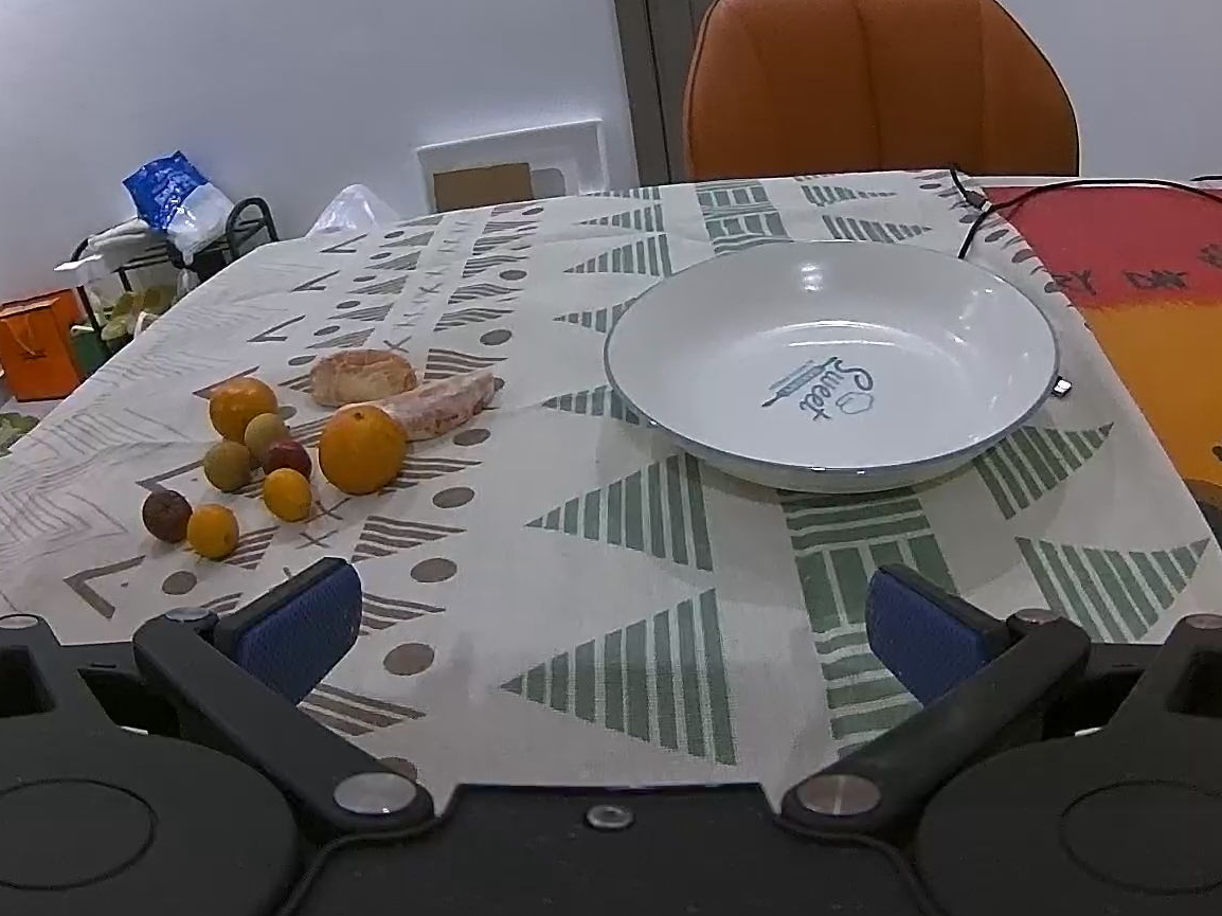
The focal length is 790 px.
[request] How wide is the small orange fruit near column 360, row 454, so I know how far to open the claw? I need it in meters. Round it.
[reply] That'd be about 0.04 meters.
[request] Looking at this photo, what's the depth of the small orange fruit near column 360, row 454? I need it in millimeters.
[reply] Roughly 344 millimeters from the viewpoint.
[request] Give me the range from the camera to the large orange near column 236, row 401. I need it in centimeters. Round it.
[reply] Looks like 40 centimeters.
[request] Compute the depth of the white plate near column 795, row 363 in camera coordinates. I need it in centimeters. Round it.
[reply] Roughly 39 centimeters.
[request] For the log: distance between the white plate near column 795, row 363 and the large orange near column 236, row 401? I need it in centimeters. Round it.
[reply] It comes to 30 centimeters.
